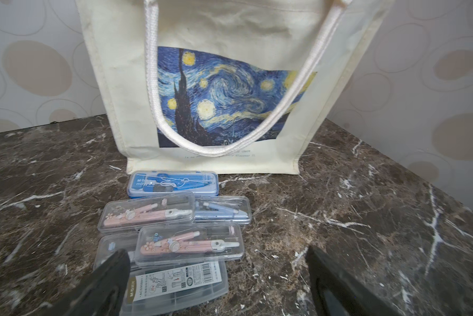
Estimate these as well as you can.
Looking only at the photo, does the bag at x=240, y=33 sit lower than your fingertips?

No.

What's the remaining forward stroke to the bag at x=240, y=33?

17.4 cm.

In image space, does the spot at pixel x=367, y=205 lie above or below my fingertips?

Above.

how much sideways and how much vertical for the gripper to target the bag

Right 2.6 cm and up 11.5 cm.

